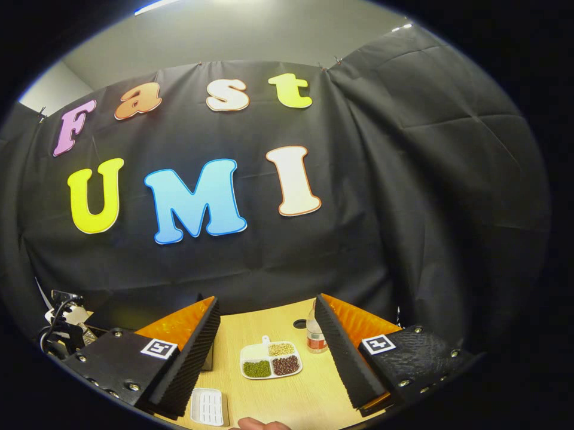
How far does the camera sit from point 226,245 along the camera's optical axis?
0.64 metres

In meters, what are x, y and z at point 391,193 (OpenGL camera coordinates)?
(0.423, 0.096, -0.688)

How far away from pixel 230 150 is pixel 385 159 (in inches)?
24.65

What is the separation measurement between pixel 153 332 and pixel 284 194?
0.66 meters

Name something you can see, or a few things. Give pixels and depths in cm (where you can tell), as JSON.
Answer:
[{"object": "bottle", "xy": [316, 337], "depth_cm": 35.2}, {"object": "small white tray", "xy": [208, 406]}]

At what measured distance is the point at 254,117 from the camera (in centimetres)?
70.1

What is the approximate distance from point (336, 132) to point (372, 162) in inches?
8.92

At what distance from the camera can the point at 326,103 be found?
819mm

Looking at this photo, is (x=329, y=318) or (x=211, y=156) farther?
(x=211, y=156)

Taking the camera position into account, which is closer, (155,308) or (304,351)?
(304,351)

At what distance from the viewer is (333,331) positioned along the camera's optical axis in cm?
9.6

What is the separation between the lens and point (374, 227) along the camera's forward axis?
76.8cm

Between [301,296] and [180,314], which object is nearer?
[180,314]

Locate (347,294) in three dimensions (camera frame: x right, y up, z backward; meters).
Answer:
(0.258, -0.365, -0.703)

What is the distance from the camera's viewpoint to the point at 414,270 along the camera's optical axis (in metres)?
0.59

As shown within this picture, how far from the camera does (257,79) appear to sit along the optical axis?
72.3 centimetres

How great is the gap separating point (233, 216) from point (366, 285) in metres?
0.62

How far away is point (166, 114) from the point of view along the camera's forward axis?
569mm
